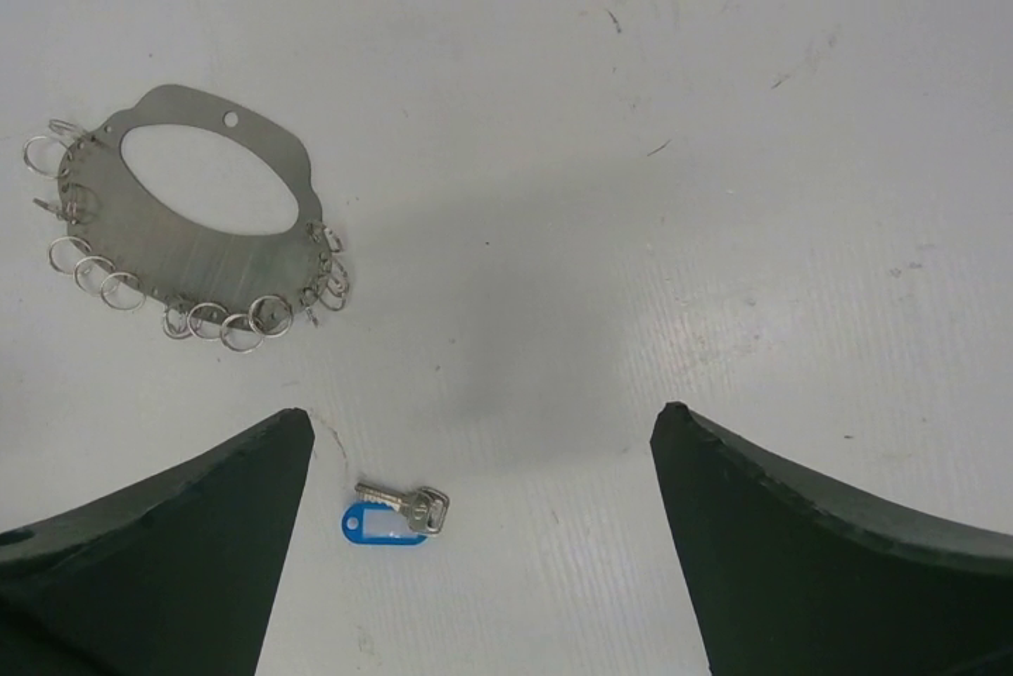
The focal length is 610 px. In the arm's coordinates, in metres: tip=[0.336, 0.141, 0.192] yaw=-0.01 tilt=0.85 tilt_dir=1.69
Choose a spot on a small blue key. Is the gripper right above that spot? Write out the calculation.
Small blue key: pixel (373, 524)
Spot straight below the gripper: (530, 363)
Offset right in the image ≈ -0.085 m
Offset up in the image ≈ -0.090 m
Image right, in the arm's axes = (cos(yaw), sin(yaw)) = (cos(-0.01), sin(-0.01)) = (1.000, -0.010)
Image up, in the arm's axes = (-sin(yaw), cos(yaw)) = (0.010, 1.000)
Move = offset right × image right + offset up × image up = -0.085 × (1.000, -0.010) + (-0.090) × (0.010, 1.000) = (-0.086, -0.089) m
New position = tip + move = (0.336, 0.141) + (-0.086, -0.089) = (0.250, 0.052) m
Length of the move = √((-0.086)² + (-0.089)²) = 0.124 m
Lined up (within 0.02 m)? 0.124 ≥ 0.02, so no
